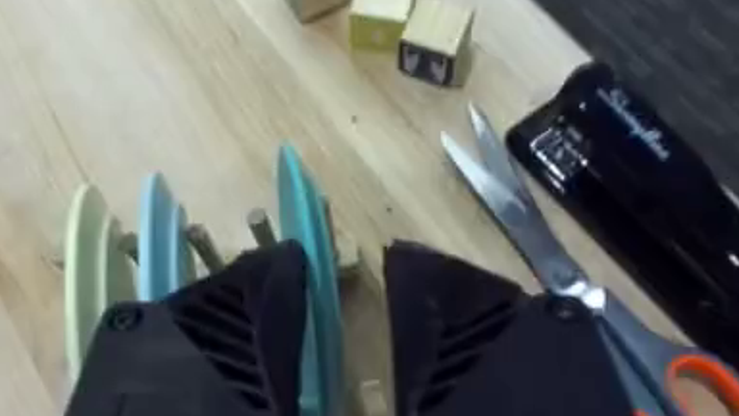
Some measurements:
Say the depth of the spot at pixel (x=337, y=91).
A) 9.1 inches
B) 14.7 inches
B
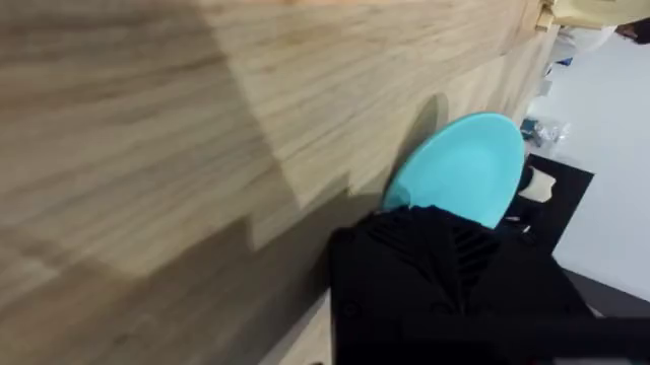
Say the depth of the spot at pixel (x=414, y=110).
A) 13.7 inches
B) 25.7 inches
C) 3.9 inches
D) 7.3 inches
D
